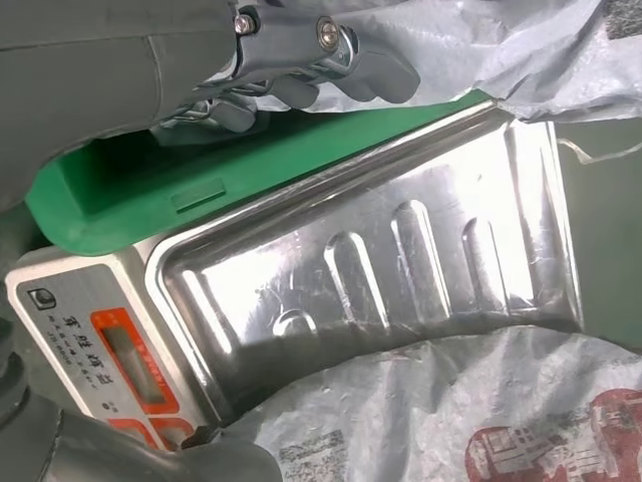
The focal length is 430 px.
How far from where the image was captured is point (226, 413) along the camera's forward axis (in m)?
0.192

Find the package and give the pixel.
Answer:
[494, 412]

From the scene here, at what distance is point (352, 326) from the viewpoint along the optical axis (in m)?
0.212

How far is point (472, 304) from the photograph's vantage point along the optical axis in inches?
9.51

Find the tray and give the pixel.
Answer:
[394,261]

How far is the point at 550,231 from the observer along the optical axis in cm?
24.5

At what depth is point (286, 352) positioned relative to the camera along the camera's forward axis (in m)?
0.200

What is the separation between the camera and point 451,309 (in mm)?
236

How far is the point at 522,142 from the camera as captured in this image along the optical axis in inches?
8.91

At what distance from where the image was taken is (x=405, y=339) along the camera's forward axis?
22.7 cm
